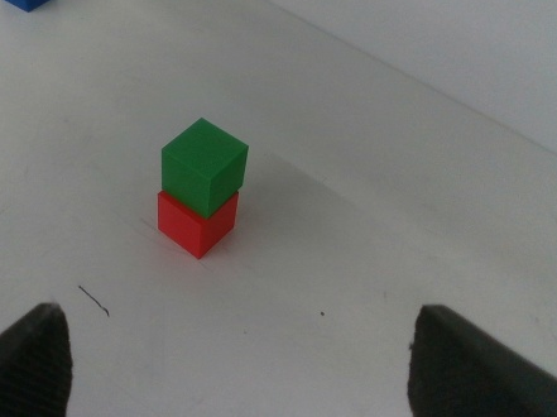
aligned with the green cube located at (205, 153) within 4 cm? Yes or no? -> no
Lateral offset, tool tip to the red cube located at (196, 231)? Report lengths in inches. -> Close to 0.8 in left.
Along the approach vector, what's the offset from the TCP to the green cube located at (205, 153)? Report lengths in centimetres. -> Estimated 31.5 cm.
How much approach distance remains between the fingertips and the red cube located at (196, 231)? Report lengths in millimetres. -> Roughly 331 mm.
